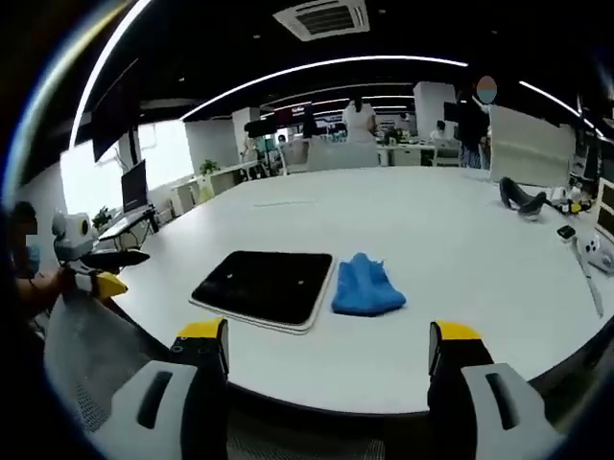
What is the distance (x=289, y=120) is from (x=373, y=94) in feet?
12.127

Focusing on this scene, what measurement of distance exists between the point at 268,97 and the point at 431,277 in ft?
20.677

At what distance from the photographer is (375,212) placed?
0.506 metres

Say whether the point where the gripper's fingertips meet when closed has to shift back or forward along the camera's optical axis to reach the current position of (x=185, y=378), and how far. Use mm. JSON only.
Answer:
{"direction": "back", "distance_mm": 79}

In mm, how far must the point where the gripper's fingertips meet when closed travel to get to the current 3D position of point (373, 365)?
93

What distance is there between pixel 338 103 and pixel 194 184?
4454 millimetres

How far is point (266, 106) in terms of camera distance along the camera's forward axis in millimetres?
5432

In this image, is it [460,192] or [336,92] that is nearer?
[460,192]

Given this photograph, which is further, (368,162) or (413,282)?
(368,162)

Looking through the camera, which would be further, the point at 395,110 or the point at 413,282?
the point at 395,110

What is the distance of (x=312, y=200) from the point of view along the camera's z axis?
0.682m

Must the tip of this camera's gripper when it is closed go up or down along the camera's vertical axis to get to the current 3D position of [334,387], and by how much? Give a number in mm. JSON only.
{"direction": "down", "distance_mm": 89}

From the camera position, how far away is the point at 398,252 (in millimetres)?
328

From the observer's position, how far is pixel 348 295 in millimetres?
246

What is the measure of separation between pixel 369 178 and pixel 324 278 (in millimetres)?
689

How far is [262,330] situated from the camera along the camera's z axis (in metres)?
0.226

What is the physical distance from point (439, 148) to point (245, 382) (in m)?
3.108

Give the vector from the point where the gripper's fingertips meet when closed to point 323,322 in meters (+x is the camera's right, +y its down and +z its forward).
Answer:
(-0.004, 0.052, 0.098)

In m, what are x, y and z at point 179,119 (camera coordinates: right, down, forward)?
(-3.590, -2.975, 3.736)

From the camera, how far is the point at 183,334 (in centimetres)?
7.9

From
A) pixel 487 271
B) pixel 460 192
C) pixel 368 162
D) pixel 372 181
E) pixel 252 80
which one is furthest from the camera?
pixel 252 80

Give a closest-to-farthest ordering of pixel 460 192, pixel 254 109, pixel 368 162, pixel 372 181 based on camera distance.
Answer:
pixel 460 192, pixel 372 181, pixel 368 162, pixel 254 109

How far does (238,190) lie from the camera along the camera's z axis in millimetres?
1152

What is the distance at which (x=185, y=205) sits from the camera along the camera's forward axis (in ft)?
11.889

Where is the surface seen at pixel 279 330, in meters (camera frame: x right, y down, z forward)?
(-0.046, 0.118, 0.224)

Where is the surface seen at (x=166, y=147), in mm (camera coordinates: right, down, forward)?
(-3602, -2056, 3498)

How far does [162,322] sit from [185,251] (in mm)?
276
